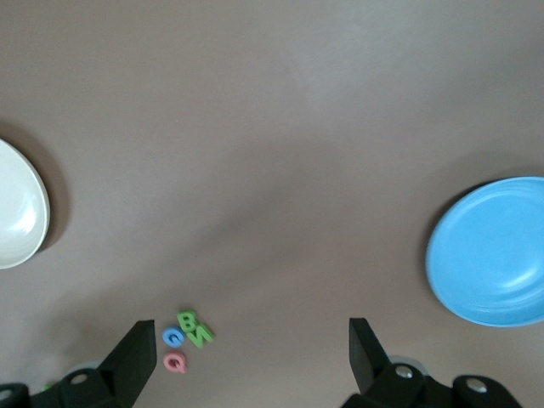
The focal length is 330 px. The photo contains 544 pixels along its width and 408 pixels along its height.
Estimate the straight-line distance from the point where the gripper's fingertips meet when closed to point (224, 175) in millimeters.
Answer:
282

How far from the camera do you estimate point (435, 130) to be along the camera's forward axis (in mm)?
386

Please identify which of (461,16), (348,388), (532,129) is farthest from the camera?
(348,388)

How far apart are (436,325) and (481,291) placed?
7.6 cm

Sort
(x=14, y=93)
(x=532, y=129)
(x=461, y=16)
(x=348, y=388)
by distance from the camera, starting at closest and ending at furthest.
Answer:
(x=461, y=16) → (x=532, y=129) → (x=14, y=93) → (x=348, y=388)

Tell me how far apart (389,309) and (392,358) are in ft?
0.270

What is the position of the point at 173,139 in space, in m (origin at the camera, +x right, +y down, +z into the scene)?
(-0.127, -0.083, 0.416)

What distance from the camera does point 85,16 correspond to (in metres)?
0.383

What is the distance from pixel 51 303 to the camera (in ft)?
1.649

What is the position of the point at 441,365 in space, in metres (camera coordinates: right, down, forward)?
(0.244, 0.233, 0.475)

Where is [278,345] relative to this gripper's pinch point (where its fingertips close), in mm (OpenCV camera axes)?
(17, 149, 325)

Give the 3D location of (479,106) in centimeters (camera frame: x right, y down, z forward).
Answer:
(23.7, -11.4, 37.5)

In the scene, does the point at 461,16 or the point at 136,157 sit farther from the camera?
the point at 136,157

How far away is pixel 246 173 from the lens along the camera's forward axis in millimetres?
420

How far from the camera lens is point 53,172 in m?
0.442

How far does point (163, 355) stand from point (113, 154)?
31.7cm

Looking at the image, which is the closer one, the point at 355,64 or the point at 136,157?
the point at 355,64

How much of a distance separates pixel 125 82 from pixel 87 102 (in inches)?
2.30

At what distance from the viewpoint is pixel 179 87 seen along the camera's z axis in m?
0.397

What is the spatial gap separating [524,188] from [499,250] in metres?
0.084

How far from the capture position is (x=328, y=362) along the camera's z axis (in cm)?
49.0

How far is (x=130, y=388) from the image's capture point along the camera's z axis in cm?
12.3

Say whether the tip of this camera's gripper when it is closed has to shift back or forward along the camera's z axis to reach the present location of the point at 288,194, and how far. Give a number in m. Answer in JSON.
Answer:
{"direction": "forward", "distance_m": 0.259}

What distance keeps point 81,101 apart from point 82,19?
3.69 inches

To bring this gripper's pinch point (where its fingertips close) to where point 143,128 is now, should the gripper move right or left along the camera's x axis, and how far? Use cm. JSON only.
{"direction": "left", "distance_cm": 15.5}

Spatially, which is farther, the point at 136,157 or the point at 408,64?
the point at 136,157

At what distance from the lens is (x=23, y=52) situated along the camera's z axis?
0.401m
